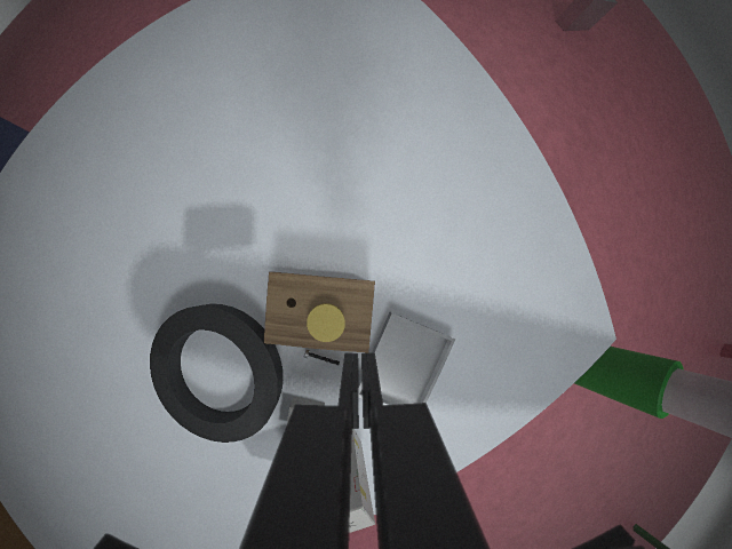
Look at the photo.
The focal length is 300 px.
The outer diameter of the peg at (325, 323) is 2.4 centimetres.
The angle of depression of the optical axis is 85 deg.
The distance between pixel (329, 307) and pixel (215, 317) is 8.9 centimetres.
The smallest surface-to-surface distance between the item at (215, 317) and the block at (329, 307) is 0.5 centimetres.
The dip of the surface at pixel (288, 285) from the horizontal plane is 0 deg.
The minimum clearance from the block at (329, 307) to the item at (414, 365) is 0.9 centimetres.
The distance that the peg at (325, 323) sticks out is 0.7 centimetres.
